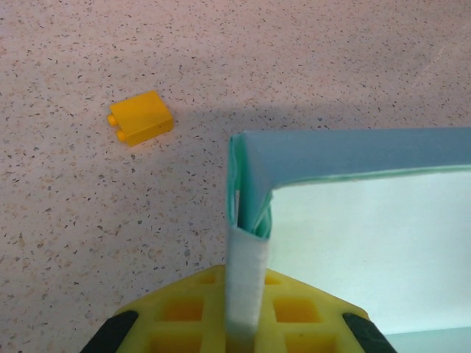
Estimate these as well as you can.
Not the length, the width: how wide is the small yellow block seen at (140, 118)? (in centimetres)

4.0 centimetres

